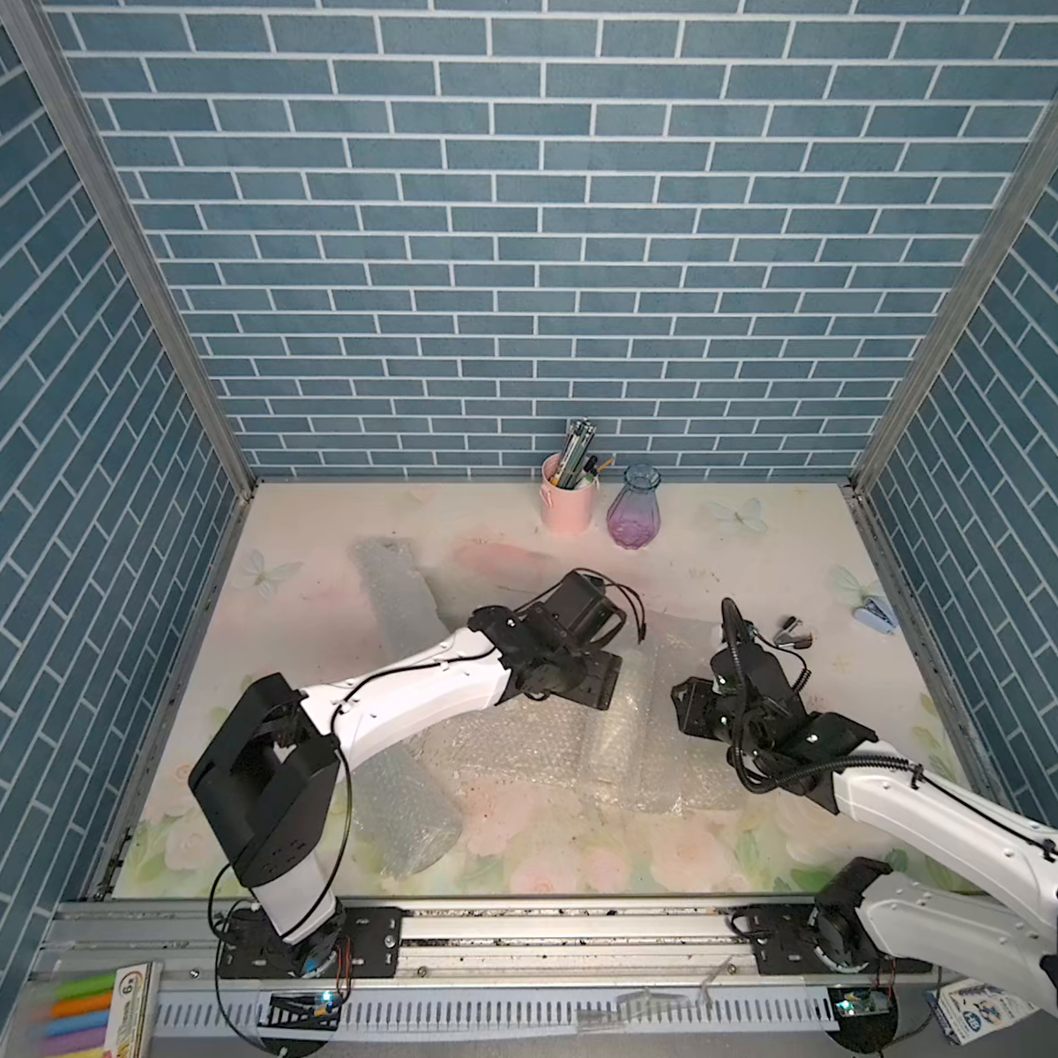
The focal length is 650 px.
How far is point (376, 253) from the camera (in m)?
0.93
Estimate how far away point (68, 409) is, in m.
0.80
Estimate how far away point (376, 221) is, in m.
0.90
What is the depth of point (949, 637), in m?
1.03
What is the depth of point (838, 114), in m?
0.81
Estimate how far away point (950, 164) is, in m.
0.85
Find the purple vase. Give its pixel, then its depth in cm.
(635, 512), 107.3 cm
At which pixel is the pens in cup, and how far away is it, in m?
(577, 467), 1.101 m
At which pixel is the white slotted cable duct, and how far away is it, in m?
(242, 1012), 0.713 m
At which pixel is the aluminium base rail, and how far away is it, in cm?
(448, 946), 76.2 cm
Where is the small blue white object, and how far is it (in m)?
(875, 614), 1.031 m
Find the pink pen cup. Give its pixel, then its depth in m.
(566, 510), 1.123 m
